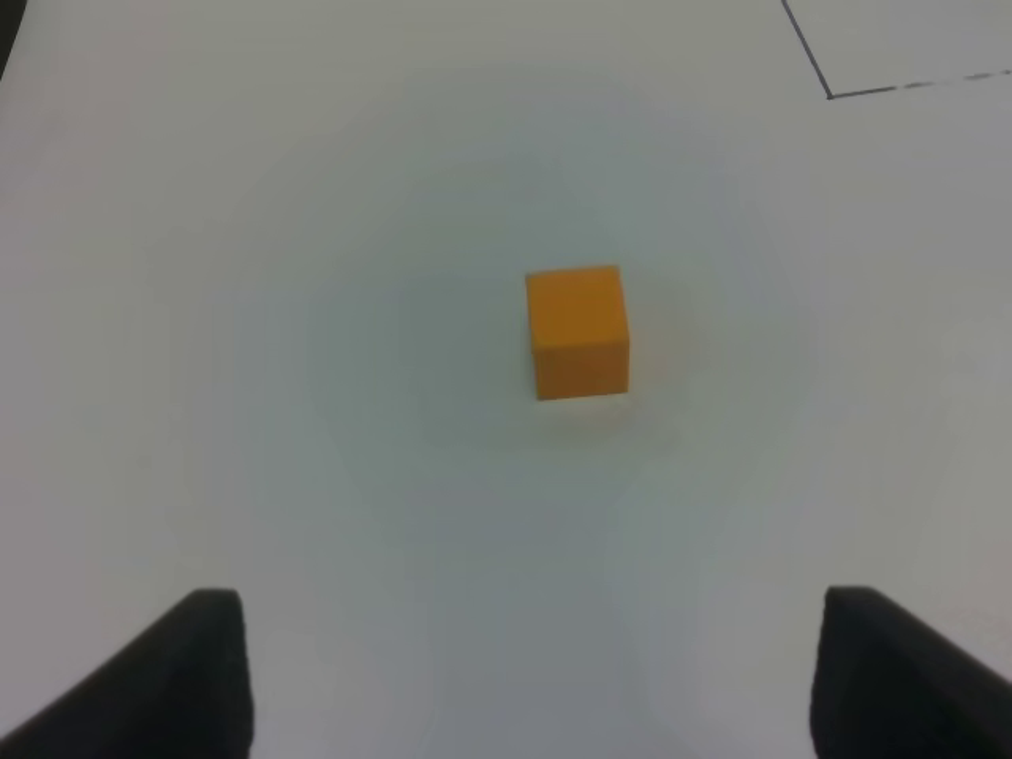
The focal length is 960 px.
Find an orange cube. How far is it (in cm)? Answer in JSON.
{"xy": [577, 331], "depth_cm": 38.3}
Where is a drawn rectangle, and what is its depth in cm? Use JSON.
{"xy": [830, 87], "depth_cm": 51.4}
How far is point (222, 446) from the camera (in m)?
0.416
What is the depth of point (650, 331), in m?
0.438
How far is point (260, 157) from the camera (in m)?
0.505
